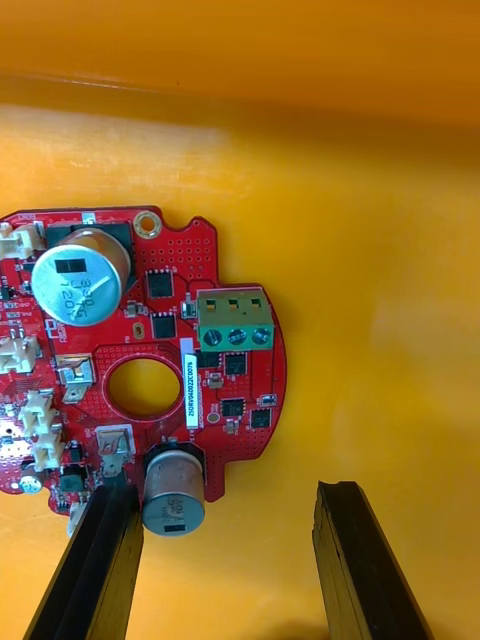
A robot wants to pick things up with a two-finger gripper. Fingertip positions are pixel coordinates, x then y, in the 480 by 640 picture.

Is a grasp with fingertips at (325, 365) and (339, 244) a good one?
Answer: No

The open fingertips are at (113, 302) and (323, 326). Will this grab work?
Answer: No

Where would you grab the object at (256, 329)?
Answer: [[232, 247], [232, 371]]

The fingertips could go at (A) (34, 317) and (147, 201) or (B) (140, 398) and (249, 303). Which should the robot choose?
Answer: A

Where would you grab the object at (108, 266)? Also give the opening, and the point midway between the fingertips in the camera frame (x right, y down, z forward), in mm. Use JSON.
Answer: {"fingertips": [[8, 208], [163, 319]], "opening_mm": 39, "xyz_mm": [-30, -9, 84]}

